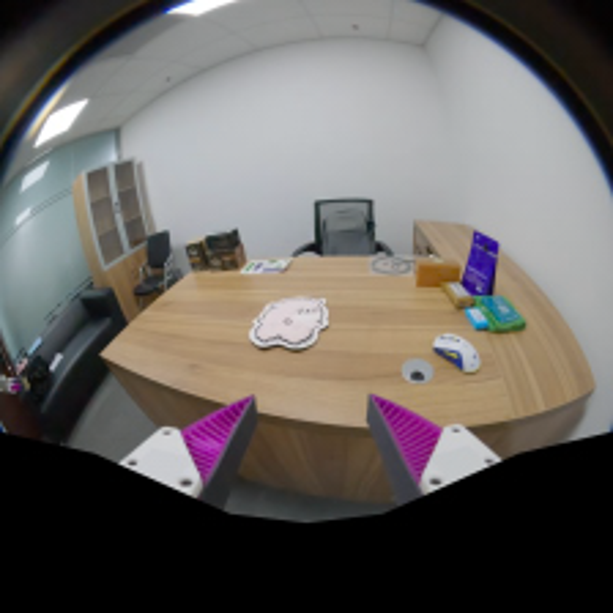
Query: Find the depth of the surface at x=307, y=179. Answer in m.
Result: ~1.77 m
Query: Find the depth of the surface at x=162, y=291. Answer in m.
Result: ~2.28 m
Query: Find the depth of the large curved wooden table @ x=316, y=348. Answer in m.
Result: ~0.52 m
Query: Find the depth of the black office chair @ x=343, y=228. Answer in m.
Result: ~1.48 m
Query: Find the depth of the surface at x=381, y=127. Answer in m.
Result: ~1.39 m
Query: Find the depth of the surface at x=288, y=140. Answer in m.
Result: ~1.62 m
